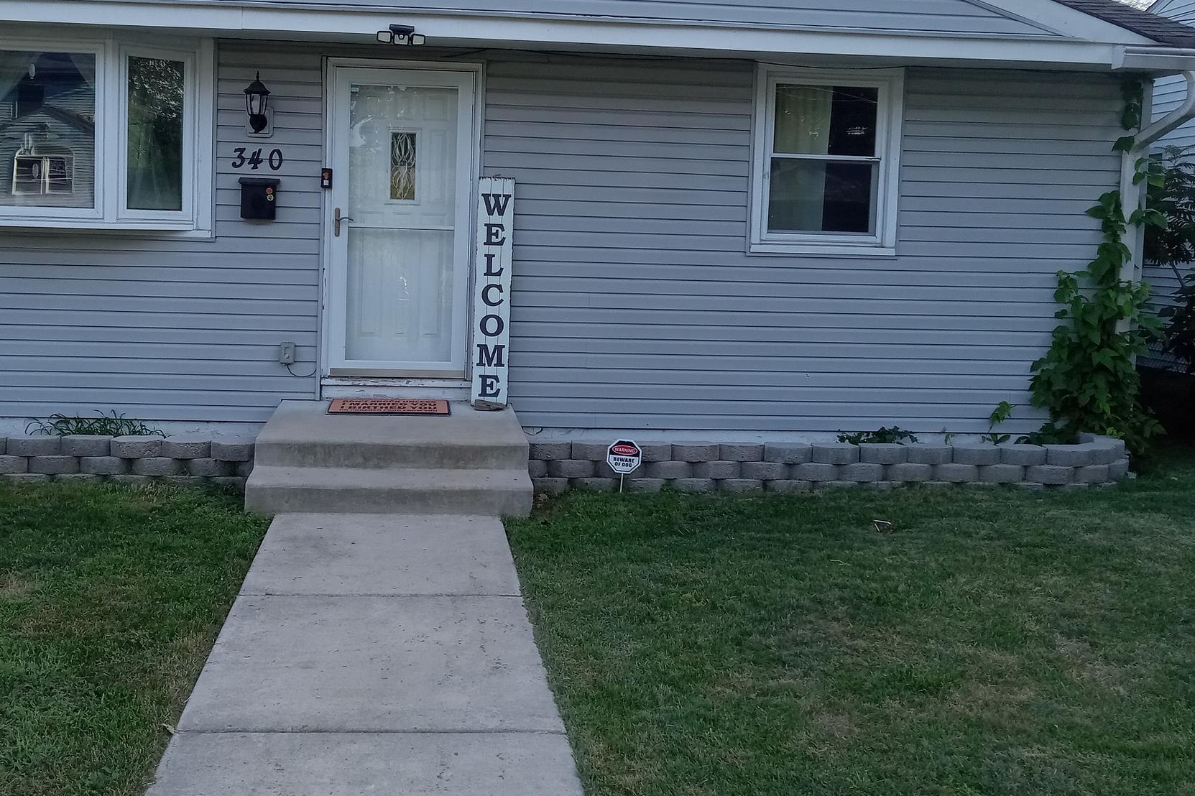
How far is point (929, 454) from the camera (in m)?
6.42
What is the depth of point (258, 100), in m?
6.41
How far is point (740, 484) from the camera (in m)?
6.33
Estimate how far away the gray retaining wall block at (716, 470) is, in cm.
631.6
